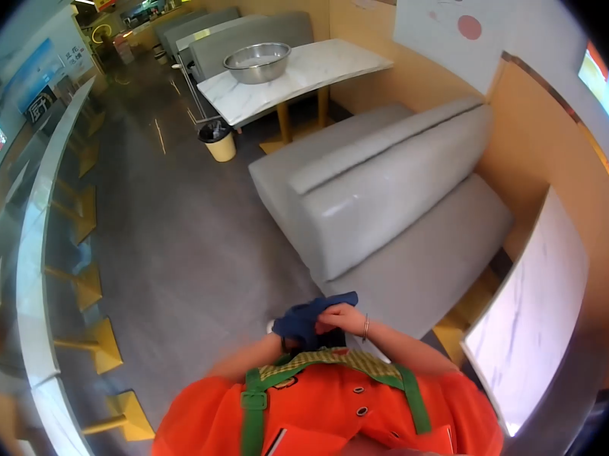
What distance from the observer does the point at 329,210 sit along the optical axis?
2.005 ft

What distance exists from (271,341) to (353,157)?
51.9 centimetres

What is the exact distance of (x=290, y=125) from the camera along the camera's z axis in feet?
5.282

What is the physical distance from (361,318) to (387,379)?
8.24 inches

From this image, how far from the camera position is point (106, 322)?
3.487 ft

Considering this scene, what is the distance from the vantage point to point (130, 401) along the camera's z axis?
929mm

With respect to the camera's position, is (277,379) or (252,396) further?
(277,379)

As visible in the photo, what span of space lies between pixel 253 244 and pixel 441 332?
129.3 centimetres

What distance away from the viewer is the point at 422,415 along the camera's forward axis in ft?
0.532

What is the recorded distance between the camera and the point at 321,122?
1662mm

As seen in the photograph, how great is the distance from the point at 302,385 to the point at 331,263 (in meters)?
0.621

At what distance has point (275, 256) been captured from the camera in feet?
4.548

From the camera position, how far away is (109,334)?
1.038 metres

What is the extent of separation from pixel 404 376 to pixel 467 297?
1.360 m

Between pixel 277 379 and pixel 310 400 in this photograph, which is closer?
pixel 310 400

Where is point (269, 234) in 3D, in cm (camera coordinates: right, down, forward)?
(-22.1, 4.3, 146.1)

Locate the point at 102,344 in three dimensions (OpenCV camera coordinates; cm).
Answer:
(-137.7, 79.0, 98.6)

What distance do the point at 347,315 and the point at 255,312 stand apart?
918 mm

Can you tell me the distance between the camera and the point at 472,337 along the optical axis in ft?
1.706

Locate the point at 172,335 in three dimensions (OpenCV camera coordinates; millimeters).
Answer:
(-802, 653, 1145)
